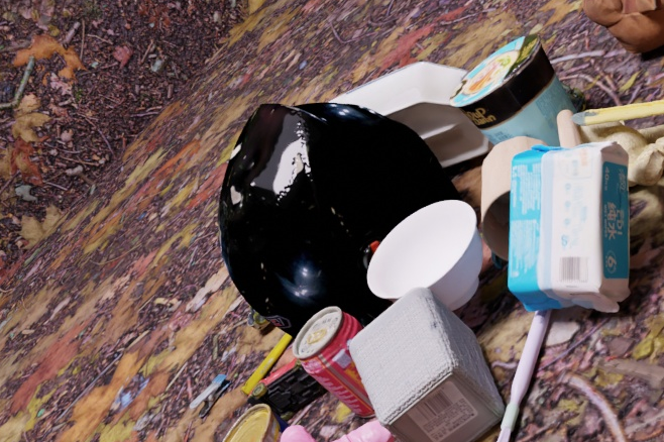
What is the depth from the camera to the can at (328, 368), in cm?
86.5
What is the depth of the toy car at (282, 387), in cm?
95.9
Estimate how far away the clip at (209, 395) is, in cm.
111.9
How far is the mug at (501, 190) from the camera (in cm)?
86.0
